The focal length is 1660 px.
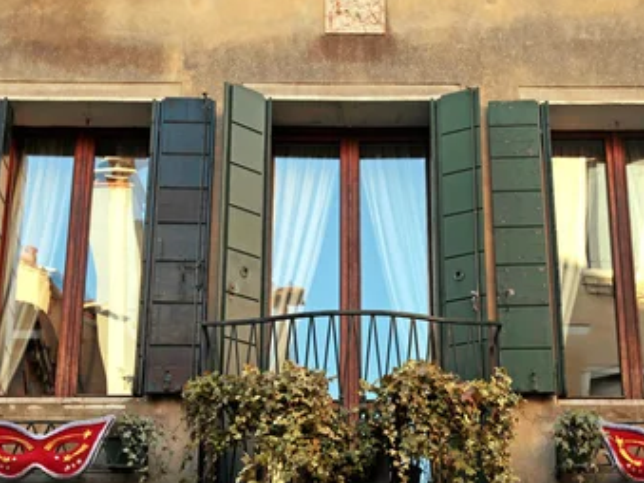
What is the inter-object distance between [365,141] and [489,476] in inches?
116

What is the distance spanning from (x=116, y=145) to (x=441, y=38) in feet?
7.45

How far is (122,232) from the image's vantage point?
35.3 ft

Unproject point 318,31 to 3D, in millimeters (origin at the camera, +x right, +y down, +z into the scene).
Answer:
(-25, -1386, 10988)

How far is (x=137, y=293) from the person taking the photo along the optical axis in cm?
1052

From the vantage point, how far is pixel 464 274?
33.3 feet

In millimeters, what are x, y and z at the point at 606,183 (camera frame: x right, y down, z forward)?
(1880, -382, 10948)

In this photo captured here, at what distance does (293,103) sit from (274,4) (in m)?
0.75

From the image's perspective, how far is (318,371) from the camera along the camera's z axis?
9.20m

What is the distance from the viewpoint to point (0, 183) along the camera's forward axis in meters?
10.7

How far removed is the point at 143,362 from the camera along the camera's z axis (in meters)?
9.92

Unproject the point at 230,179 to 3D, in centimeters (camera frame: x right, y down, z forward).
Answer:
(-57, -38, 1035)

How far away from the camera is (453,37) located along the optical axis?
1095cm

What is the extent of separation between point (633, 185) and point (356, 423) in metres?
2.80

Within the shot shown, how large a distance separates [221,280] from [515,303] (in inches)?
70.4

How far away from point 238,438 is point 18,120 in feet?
10.2

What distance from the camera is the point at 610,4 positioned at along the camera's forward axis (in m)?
11.0

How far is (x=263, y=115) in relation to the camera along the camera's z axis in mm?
10652
